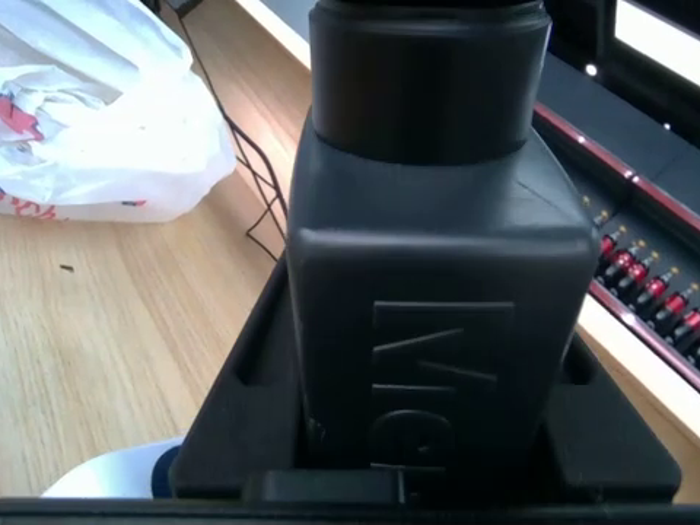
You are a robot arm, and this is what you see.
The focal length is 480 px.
[INFO] measured depth of the spot at pixel (267, 376): 83 millimetres.
[INFO] viewer distance to the spot at pixel (148, 66): 391 millimetres.
[INFO] the spot at pixel (92, 317) observed depth: 228 millimetres.
[INFO] the spot at pixel (105, 83) → the spot at pixel (267, 376) length: 410 millimetres.
[INFO] the spot at pixel (439, 390) distance from lens: 65 millimetres.
[INFO] the spot at pixel (105, 83) vs the spot at pixel (263, 137) farther: The spot at pixel (263, 137).
